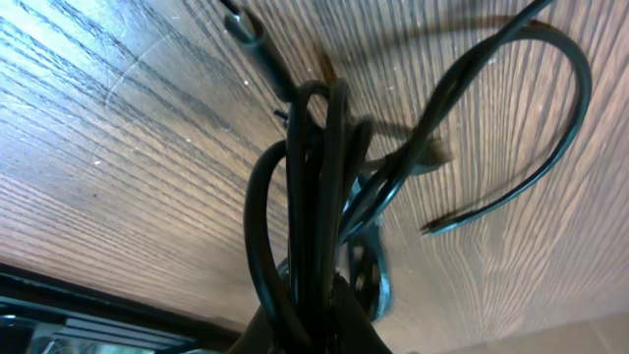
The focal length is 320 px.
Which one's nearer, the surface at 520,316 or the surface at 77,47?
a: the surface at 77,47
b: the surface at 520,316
a: the surface at 77,47
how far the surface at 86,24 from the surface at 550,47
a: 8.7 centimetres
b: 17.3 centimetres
b: 17.3 centimetres
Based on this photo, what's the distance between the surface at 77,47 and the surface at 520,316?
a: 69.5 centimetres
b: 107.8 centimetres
a: 69.5 centimetres
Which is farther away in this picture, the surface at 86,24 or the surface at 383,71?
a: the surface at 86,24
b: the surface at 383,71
b: the surface at 383,71
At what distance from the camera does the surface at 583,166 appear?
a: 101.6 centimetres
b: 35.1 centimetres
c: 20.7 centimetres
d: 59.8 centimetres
c: 20.7 centimetres
